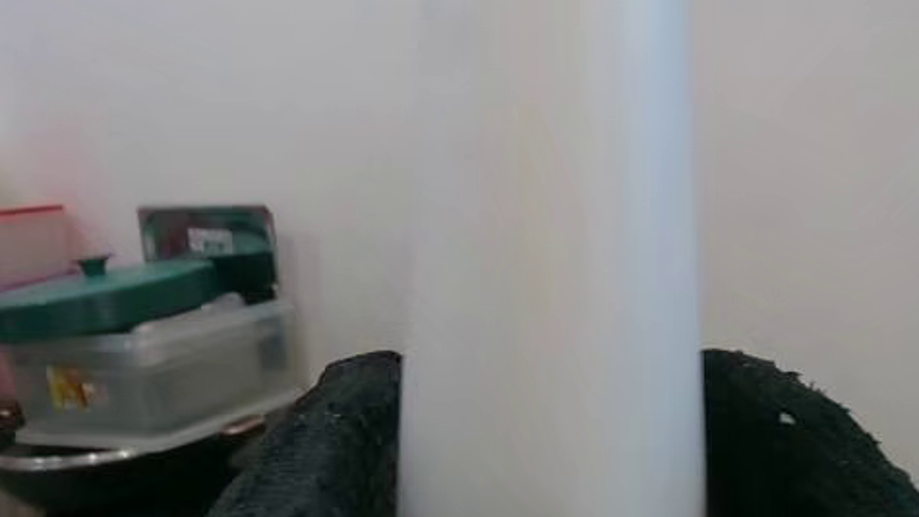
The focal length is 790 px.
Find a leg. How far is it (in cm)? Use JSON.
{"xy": [548, 341], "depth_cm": 7.4}
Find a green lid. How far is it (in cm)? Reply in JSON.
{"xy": [93, 301], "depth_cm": 81.8}
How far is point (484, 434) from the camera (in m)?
0.075
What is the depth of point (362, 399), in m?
0.083
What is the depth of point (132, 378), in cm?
83.0
